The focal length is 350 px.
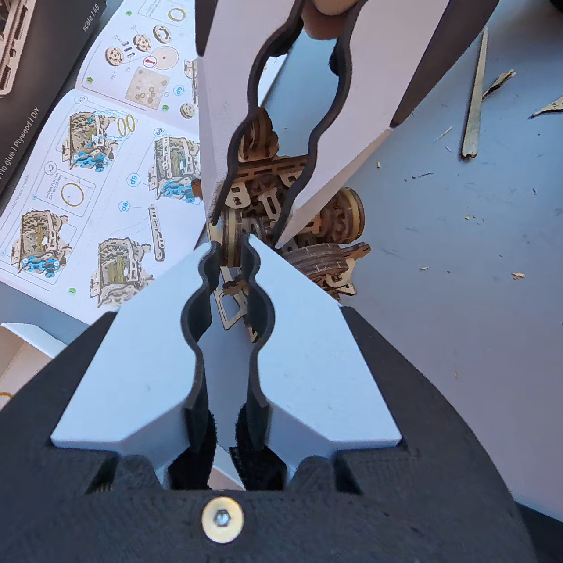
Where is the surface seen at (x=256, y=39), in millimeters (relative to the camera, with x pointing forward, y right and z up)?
(118, -10, 83)

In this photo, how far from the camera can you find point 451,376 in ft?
0.766

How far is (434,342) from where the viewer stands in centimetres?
23.6

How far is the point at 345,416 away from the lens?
0.071 m

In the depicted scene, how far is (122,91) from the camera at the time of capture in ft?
0.816

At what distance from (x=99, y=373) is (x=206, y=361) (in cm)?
15.5

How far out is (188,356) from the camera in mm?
79

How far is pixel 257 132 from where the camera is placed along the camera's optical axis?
177mm

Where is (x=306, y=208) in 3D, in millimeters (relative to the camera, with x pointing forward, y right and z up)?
(145, 8, 30)

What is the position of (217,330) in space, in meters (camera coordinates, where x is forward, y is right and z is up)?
(0.228, -0.044, -0.031)

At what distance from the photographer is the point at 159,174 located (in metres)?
0.237

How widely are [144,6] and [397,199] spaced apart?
248 mm

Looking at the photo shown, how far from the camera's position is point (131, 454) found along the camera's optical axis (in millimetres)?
61

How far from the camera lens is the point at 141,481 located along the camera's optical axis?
0.183 feet
